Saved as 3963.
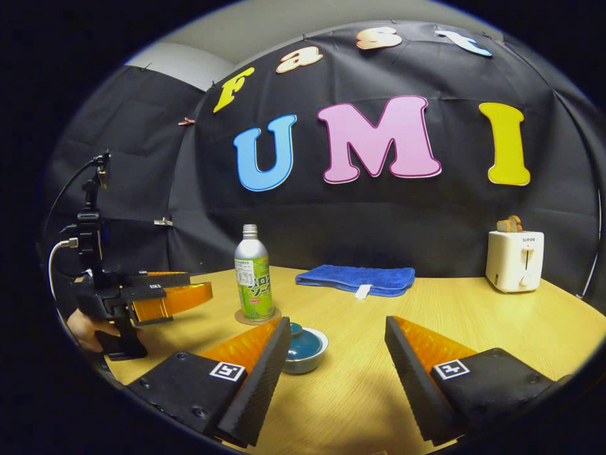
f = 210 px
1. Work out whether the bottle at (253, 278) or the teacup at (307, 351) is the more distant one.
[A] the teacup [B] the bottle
B
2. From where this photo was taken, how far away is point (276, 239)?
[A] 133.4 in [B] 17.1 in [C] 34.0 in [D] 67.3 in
C
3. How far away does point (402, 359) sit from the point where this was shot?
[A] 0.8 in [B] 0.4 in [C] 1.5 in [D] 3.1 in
D
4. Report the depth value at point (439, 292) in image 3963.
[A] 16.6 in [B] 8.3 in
A
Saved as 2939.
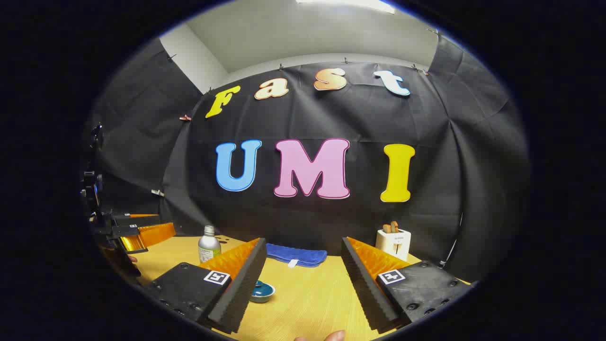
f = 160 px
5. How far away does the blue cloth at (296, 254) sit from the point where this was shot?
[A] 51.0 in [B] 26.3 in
B
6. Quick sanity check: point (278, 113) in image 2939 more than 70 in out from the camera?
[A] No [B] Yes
A
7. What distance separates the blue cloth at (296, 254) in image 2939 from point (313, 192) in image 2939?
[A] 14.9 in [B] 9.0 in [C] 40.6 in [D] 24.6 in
A
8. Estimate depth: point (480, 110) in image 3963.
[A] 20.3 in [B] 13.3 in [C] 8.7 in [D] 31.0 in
B
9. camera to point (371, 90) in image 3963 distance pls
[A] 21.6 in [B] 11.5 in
A
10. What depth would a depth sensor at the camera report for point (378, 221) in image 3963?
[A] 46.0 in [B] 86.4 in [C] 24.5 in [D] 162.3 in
C
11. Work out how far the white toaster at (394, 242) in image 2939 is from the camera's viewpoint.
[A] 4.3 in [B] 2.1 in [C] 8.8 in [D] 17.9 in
D
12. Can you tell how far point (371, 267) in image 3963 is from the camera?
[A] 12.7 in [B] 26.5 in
B
